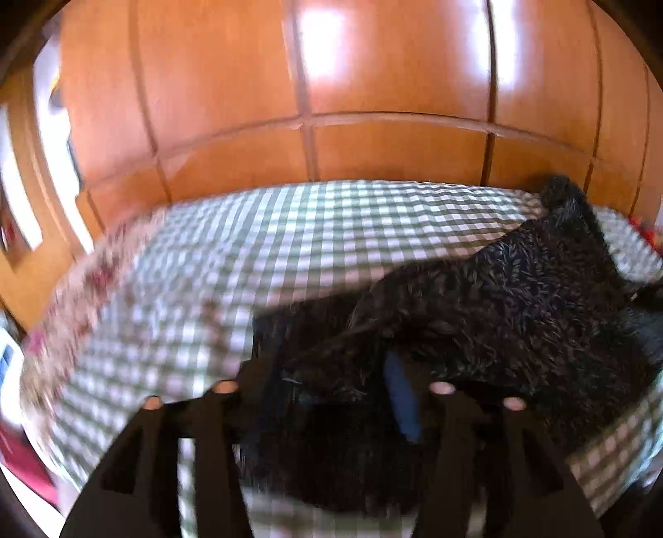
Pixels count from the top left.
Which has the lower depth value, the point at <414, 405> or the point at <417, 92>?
The point at <414, 405>
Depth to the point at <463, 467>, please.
4.0 centimeters
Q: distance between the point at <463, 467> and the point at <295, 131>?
55.5 centimeters
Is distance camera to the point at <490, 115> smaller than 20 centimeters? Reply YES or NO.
NO
